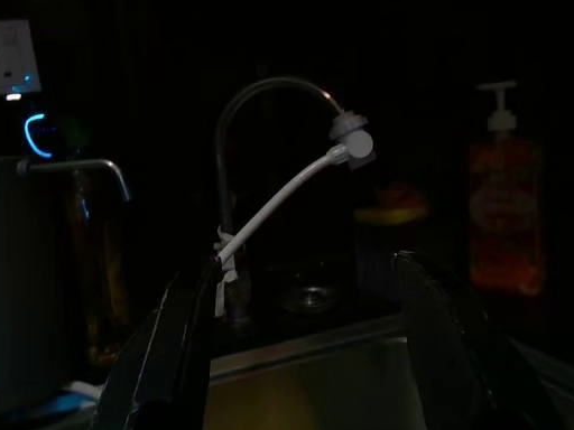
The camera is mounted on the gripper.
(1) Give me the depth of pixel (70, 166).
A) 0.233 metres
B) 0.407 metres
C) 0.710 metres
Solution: B
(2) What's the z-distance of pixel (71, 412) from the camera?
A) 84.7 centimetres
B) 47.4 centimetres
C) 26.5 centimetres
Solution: B
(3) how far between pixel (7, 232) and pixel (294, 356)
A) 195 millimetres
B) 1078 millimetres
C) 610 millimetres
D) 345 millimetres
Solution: D
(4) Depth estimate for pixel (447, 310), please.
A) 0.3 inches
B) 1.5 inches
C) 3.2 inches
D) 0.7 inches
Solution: C
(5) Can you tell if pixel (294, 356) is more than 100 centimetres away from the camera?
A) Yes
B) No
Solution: B
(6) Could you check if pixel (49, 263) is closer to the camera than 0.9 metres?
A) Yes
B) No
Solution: A
